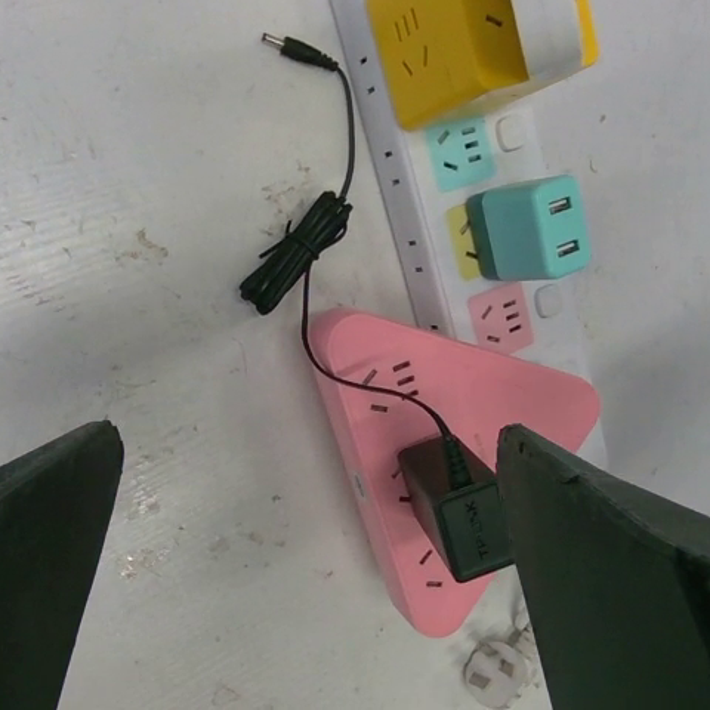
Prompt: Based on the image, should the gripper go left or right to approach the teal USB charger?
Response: Right

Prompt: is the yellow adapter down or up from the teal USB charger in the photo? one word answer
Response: Up

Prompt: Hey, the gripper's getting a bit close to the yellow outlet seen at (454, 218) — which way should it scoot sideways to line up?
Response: Right

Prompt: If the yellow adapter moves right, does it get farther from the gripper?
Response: Yes

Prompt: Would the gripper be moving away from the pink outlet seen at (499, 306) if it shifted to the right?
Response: No

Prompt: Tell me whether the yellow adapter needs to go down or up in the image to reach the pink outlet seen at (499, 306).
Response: Down

